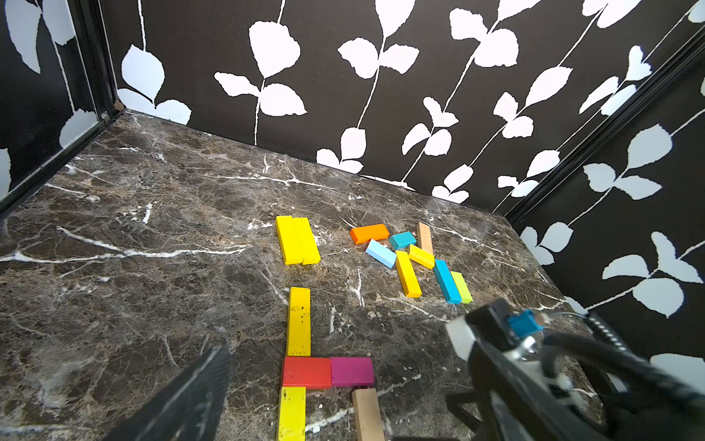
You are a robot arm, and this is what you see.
(1) What is the real-world size of the red bar near 307,371 at its longest?
(A) 0.12 m
(B) 0.03 m
(C) 0.06 m
Solution: C
(2) Tell me which of the yellow bar near 409,282 and the red bar near 307,371 is more distant from the lens.
(A) the yellow bar
(B) the red bar
Solution: A
